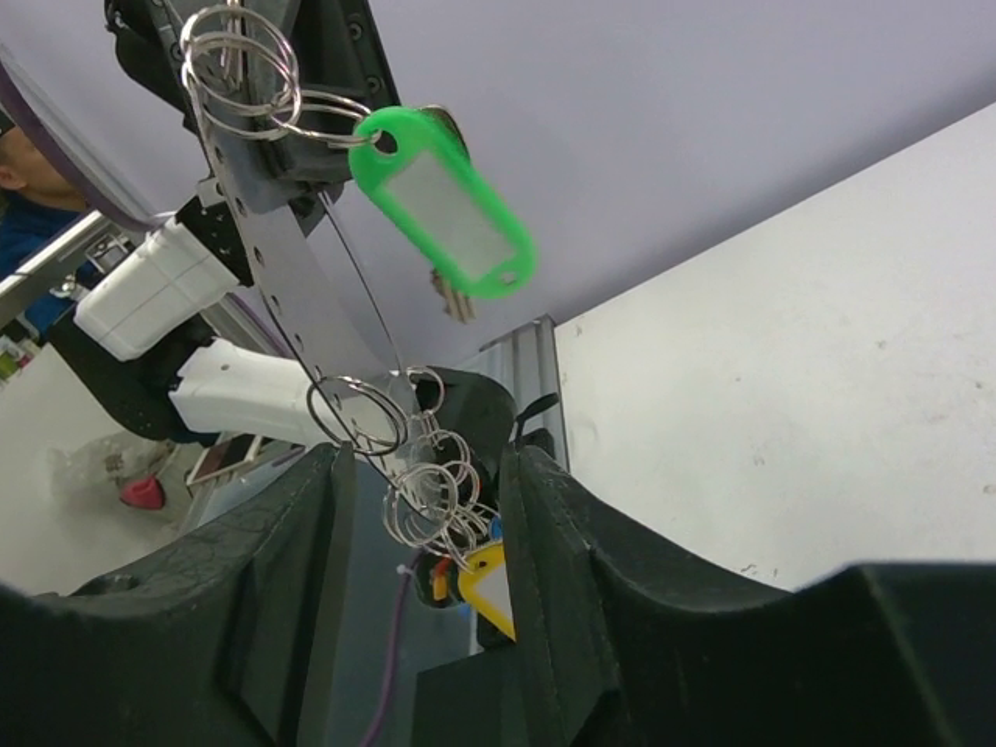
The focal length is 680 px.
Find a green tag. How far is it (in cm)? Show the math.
Location: (419, 179)
Edges: (365, 118), (523, 284)
Apparent size = √((523 − 365)² + (284 − 118)²) = 229 px
True size ≈ 4.7 cm
Depth = focal length × true size / apparent size = 680 × 4.7 / 229 = 14.0 cm
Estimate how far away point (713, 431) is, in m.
0.497
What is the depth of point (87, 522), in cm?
244.9
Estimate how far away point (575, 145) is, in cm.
63.9
